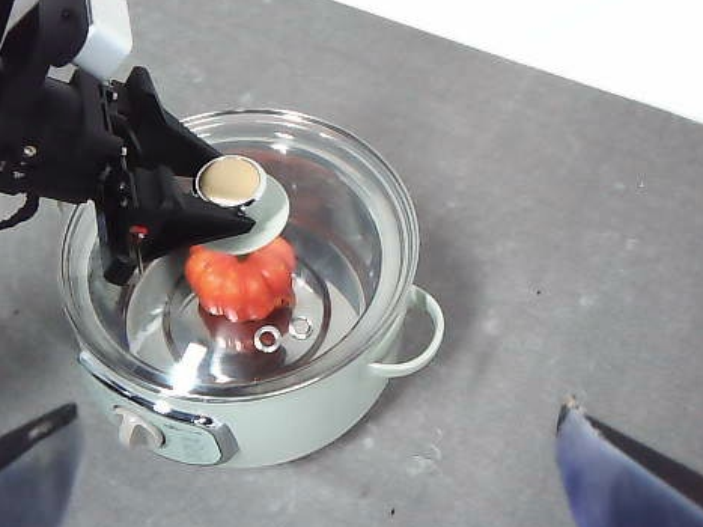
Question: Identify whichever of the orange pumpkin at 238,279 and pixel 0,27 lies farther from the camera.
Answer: orange pumpkin at 238,279

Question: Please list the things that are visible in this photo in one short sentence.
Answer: The photo shows a black robotic gripper, a pale green electric pot with a glass lid, a red-orange pumpkin-like object inside the pot, and the blurred tips of another gripper.

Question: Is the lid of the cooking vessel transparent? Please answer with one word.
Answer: Yes

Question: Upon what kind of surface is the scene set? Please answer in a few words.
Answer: A flat, mottled grey surface

